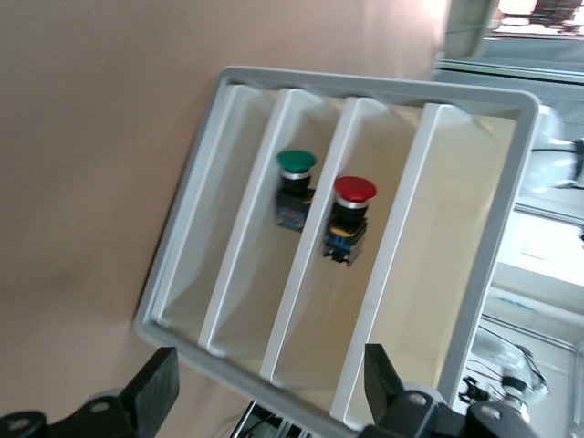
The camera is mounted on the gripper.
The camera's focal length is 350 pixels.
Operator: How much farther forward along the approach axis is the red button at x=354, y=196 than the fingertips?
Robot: 14.8 cm
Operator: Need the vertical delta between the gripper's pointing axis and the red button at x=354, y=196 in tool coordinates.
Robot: 7.2 cm up
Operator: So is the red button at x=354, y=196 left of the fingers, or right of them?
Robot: right
